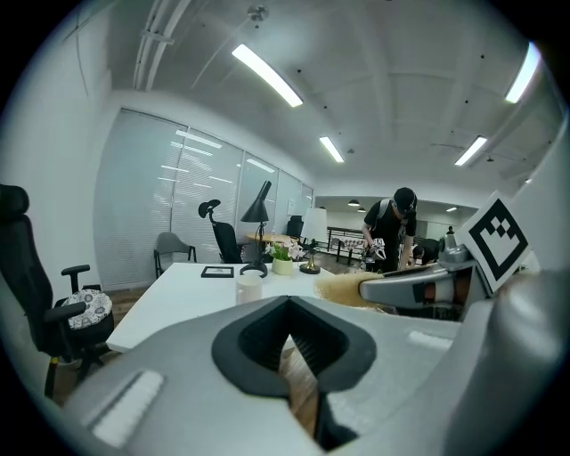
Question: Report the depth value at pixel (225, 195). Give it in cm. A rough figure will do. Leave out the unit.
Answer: 217

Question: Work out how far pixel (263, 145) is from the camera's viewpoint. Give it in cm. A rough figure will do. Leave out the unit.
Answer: 260

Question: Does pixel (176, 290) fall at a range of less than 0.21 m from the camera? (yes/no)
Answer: No

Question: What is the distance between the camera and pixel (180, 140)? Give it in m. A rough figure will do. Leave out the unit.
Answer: 1.44

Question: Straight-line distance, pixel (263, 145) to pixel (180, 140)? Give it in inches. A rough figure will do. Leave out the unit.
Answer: 65

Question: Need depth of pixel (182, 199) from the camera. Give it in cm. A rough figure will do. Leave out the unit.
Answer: 164

